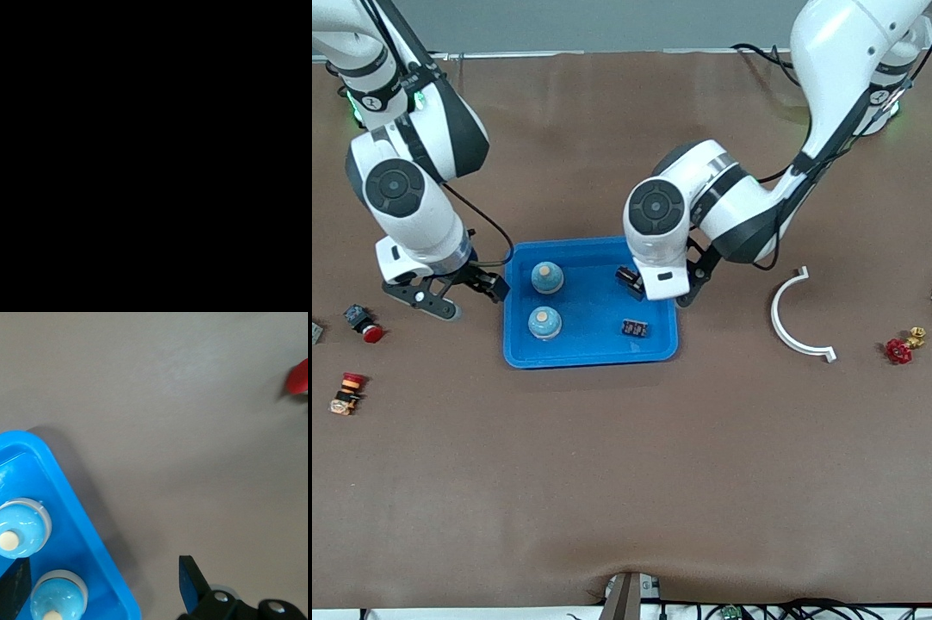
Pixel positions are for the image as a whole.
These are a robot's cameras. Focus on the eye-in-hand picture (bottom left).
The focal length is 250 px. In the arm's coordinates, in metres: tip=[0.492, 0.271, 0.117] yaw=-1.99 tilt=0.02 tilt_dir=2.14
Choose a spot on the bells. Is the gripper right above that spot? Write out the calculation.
Bells: pixel (19, 528)
Where the gripper would land: (112, 507)
Gap right in the image: about -0.090 m
Gap up in the image: about -0.009 m
Image right, in the arm's axes = (cos(yaw), sin(yaw)) = (cos(-1.99), sin(-1.99)) = (-0.407, -0.913)
Image up, in the arm's axes = (-sin(yaw), cos(yaw)) = (0.913, -0.407)
Move = gap right * image right + gap up * image up = -0.090 * (-0.407, -0.913) + (-0.009) * (0.913, -0.407) = (0.028, 0.086) m
New position = tip + move = (0.492, 0.271) + (0.028, 0.086) = (0.520, 0.357) m
Length of the move = sqrt(0.028^2 + 0.086^2) = 0.090 m
Lined up (within 0.02 m)? 0.090 >= 0.02, so no
